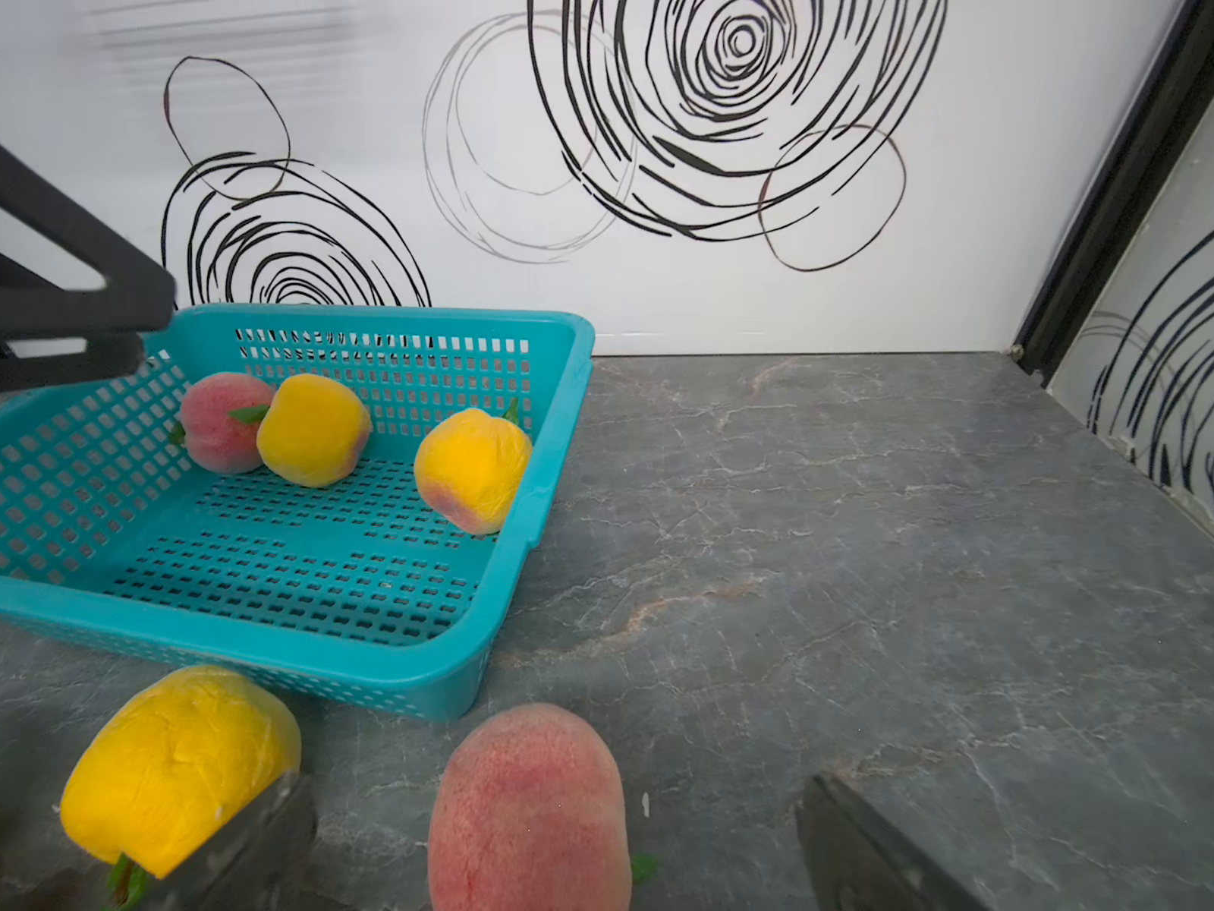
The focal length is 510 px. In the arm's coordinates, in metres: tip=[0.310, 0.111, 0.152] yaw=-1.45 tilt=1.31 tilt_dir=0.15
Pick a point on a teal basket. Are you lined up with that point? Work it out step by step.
Teal basket: pixel (54, 520)
Spot straight below the gripper: (609, 882)
Error right in the image ≈ -0.343 m
Error up in the image ≈ 0.179 m
Image right, in the arm's axes = (cos(yaw), sin(yaw)) = (cos(-1.45), sin(-1.45)) = (0.121, -0.993)
Image up, in the arm's axes = (-sin(yaw), cos(yaw)) = (0.993, 0.121)
Move = error right × image right + error up × image up = -0.343 × (0.121, -0.993) + 0.179 × (0.993, 0.121) = (0.136, 0.362) m
Goal = tip + move = (0.310, 0.111) + (0.136, 0.362) = (0.446, 0.473) m
Distance to move = √(0.136² + 0.362²) = 0.387 m
Lined up (within 0.02 m)? 0.387 ≥ 0.02, so no
